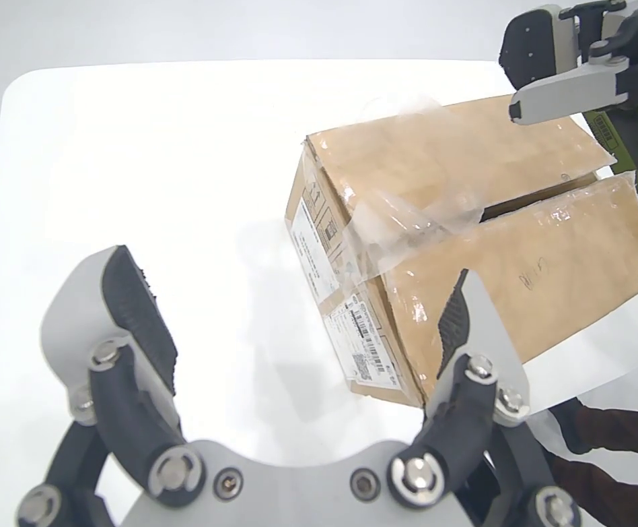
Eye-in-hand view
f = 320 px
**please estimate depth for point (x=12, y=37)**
~1050 mm.

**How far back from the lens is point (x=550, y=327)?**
~274 mm.

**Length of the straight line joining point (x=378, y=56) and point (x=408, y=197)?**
~1542 mm.

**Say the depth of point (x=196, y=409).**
~331 mm.

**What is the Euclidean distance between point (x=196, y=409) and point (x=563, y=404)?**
~1302 mm.

